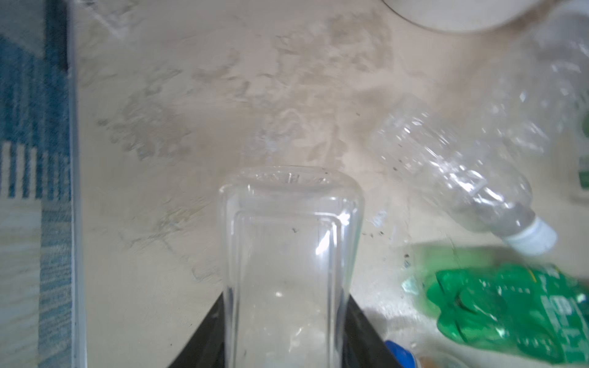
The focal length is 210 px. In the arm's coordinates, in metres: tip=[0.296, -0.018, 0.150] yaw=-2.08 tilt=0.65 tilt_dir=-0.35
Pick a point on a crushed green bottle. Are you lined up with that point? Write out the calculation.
Crushed green bottle: at (516, 309)
Where the gripper would land if lowered straight down: (295, 249)
Offset right in the image ≈ 0.179 m
Offset up in the image ≈ -0.036 m
Image right, in the arm's axes = (cos(yaw), sin(yaw)) = (cos(-2.08), sin(-2.08)) = (-0.487, -0.873)
Image up, in the arm's axes = (-sin(yaw), cos(yaw)) = (0.873, -0.487)
Move = offset right × image right + offset up × image up = 0.179 × (-0.487, -0.873) + (-0.036) × (0.873, -0.487) = (-0.119, -0.139) m
New position = tip + move = (0.296, -0.018) + (-0.119, -0.139) = (0.177, -0.157) m
Distance to move = √((-0.119)² + (-0.139)²) = 0.183 m
Lined up (within 0.02 m)? 0.183 ≥ 0.02, so no
